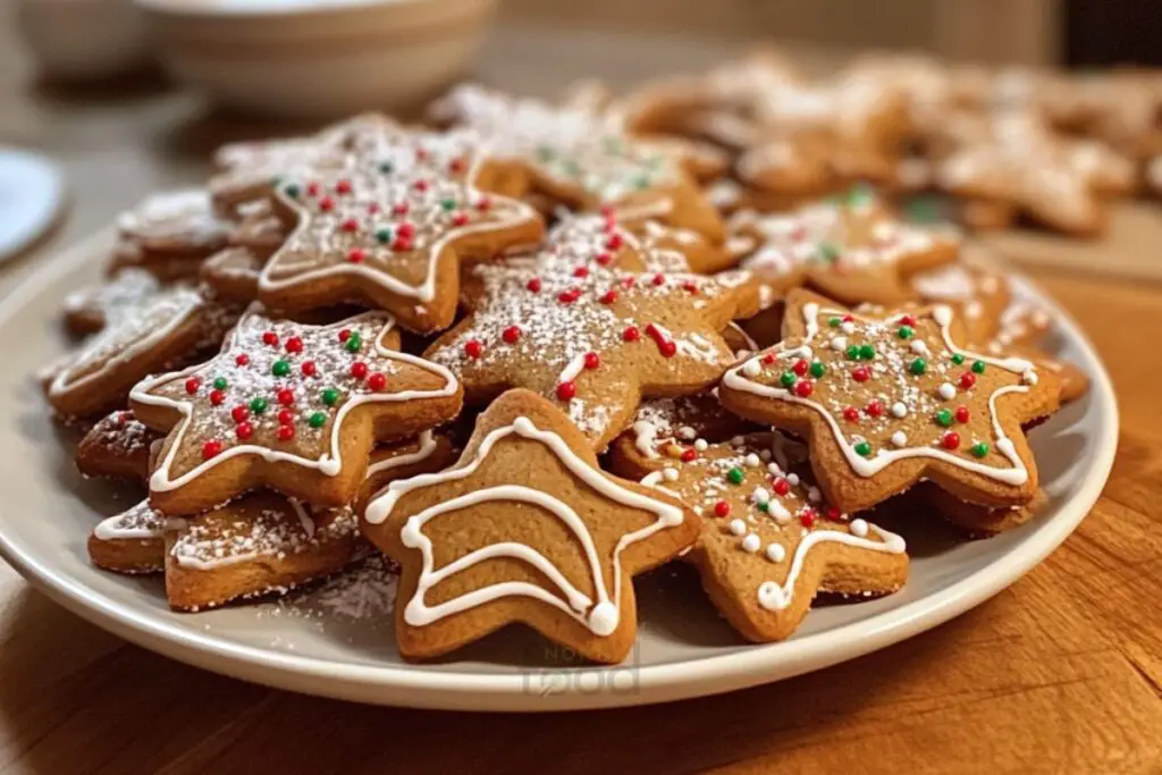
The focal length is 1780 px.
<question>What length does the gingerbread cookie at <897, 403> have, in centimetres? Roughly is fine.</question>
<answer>7 centimeters</answer>
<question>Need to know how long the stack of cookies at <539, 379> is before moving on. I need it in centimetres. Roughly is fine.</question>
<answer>25 centimeters</answer>
